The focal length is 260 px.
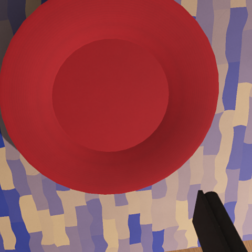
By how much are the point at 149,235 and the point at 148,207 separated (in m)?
0.04

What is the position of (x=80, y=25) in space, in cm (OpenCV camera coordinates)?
(-3.3, -7.2, 18.7)

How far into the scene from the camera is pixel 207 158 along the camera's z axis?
25.9 cm

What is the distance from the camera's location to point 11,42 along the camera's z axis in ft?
0.59

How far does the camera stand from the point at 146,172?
23.9 cm

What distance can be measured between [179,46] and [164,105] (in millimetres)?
51

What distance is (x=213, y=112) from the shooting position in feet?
0.73

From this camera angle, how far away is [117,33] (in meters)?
0.20

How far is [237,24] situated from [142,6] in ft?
0.27

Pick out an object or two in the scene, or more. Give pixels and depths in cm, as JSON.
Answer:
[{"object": "plate", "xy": [109, 92], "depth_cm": 21.5}]

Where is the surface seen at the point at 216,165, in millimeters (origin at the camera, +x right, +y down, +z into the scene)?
(90, 39, 264)

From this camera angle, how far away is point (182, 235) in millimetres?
294

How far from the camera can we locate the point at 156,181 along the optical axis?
24.1 centimetres

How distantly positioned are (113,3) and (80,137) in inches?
4.33

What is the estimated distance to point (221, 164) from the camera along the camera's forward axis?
0.26 metres
